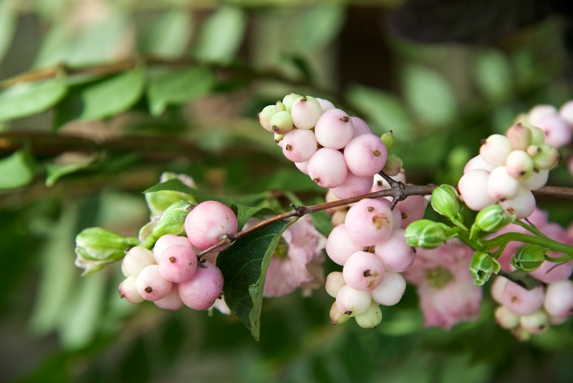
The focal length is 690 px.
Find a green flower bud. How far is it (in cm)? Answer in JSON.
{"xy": [100, 248], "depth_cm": 14.7}
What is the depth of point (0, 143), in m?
0.190
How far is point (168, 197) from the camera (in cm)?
15.4
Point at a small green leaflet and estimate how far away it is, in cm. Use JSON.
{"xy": [205, 195], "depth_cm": 14.8}
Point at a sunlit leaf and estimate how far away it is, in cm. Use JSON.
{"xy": [248, 272], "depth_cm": 13.7}
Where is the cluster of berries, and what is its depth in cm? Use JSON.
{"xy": [326, 143], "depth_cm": 12.7}
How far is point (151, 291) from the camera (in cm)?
12.8
